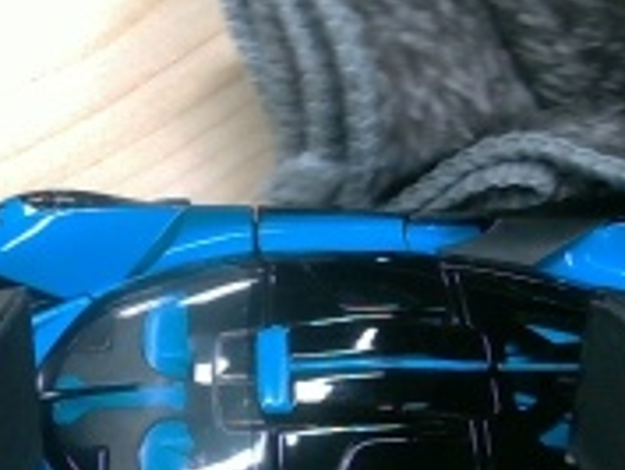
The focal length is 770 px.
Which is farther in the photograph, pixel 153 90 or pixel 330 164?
pixel 153 90

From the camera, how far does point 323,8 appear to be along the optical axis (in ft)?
0.418

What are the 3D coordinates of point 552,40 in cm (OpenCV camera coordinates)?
(3.9, -3.2, 13.4)

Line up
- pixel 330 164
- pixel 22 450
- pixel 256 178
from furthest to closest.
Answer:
pixel 256 178 → pixel 330 164 → pixel 22 450

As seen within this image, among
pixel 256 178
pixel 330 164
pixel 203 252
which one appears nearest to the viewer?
pixel 203 252

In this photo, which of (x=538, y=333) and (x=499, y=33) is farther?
(x=499, y=33)

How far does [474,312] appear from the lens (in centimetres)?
9.5

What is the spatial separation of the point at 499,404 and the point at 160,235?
0.048 m

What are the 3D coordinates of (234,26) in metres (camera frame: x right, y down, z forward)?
(-0.014, -0.037, 0.140)

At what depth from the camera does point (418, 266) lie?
99mm

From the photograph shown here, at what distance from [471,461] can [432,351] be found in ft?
0.043

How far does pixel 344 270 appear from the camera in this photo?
0.098 m

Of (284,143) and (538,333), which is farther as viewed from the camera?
(284,143)

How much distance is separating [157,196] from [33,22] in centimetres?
5.2

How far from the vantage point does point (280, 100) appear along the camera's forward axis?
0.452 feet

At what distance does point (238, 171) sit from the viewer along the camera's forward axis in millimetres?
155

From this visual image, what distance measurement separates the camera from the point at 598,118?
0.135m

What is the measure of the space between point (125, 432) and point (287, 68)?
7.3 cm

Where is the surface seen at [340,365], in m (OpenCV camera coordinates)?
(0.003, 0.015, 0.088)

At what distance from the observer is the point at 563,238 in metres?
0.110

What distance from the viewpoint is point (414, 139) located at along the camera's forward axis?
0.130m

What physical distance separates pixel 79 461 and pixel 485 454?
47 mm

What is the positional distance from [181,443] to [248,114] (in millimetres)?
91
